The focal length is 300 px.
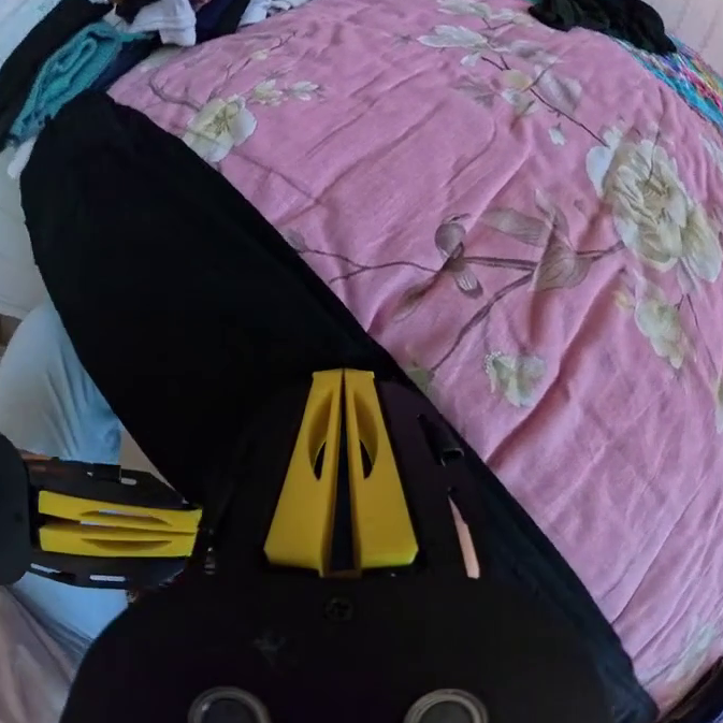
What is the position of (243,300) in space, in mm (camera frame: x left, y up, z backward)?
(69, 36, -165)

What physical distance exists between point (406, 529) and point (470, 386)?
10.4 cm

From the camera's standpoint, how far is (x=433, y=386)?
0.154 m

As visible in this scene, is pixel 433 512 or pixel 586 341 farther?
pixel 586 341

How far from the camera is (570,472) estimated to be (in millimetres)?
138

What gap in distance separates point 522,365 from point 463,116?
19.7 centimetres

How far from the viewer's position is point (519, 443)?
145mm

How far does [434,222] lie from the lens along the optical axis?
0.168 meters

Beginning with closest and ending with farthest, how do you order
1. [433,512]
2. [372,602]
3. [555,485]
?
1. [372,602]
2. [433,512]
3. [555,485]

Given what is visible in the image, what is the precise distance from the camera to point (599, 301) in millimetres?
151

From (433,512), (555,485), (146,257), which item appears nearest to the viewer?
(433,512)

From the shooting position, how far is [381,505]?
0.068 m

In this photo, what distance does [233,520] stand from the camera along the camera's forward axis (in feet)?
0.199

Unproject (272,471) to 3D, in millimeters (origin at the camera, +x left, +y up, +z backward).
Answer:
(23, -29, -74)

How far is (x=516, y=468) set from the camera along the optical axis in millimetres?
143

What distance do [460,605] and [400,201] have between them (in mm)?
193

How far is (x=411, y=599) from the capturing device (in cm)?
4.4

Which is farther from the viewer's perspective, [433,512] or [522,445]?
[522,445]

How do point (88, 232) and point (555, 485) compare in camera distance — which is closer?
point (555, 485)

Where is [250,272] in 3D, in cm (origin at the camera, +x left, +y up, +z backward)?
(6.6, 5.4, -16.8)

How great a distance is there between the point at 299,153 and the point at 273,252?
85mm

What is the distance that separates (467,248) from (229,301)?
14.4 centimetres

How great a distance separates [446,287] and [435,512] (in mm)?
127
